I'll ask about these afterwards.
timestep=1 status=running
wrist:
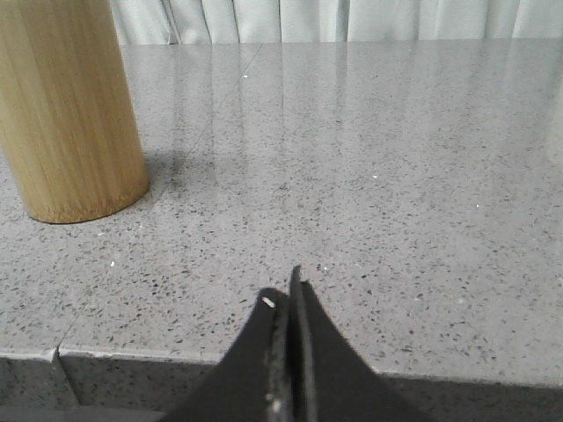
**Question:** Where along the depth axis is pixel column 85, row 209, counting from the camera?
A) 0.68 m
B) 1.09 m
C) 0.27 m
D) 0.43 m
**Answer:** C

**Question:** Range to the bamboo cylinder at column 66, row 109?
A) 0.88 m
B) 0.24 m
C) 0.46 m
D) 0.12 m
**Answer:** B

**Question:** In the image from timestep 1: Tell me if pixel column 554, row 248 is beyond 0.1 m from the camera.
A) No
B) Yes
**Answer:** B

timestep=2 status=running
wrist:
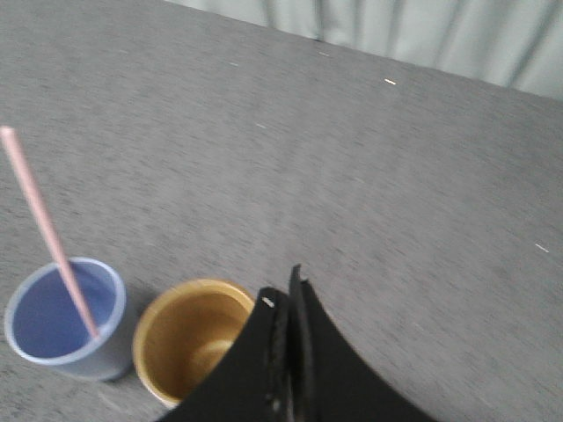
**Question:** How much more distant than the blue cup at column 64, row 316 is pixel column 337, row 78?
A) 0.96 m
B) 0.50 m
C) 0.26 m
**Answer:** C

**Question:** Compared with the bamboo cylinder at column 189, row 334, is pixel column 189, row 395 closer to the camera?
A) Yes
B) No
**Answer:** A

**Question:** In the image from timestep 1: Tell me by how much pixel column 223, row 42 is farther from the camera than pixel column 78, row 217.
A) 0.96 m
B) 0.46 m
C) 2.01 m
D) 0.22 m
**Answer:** B

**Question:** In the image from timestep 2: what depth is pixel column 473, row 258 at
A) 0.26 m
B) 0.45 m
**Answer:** B

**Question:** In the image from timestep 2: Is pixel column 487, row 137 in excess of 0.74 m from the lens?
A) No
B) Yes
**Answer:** A

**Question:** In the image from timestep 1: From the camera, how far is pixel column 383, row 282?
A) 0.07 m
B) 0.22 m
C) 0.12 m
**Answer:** B

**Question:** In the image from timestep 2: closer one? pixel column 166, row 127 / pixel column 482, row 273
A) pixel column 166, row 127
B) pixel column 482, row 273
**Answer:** B

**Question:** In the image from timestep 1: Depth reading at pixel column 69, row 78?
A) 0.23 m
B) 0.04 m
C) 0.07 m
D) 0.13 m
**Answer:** A

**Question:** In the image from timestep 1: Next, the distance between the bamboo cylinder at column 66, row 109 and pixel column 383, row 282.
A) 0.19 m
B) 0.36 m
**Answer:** A

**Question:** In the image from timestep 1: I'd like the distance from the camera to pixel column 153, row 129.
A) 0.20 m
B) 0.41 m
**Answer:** B

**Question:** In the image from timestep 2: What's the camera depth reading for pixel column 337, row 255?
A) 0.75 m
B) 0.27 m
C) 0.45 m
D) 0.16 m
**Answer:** C

